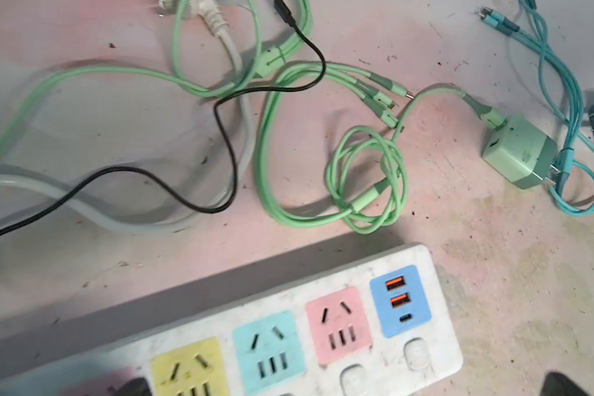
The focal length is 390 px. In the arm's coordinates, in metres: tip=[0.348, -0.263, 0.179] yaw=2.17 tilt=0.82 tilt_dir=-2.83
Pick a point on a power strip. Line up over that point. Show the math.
Power strip: at (440, 359)
Going straight down, the gripper lands at: (266, 341)
Offset right in the image ≈ 0.107 m
Offset up in the image ≈ -0.012 m
Image right, in the arm's axes = (cos(yaw), sin(yaw)) = (cos(2.17), sin(2.17)) = (-0.564, 0.826)
Image up, in the arm's axes = (-sin(yaw), cos(yaw)) = (-0.826, -0.564)
Move = offset right × image right + offset up × image up = 0.107 × (-0.564, 0.826) + (-0.012) × (-0.826, -0.564) = (-0.050, 0.095) m
Target = tip + move = (0.348, -0.263) + (-0.050, 0.095) = (0.298, -0.168) m
Length of the move = √((-0.050)² + 0.095²) = 0.107 m
Lined up before the move (within 0.02 m)? 0.107 ≥ 0.02, so no
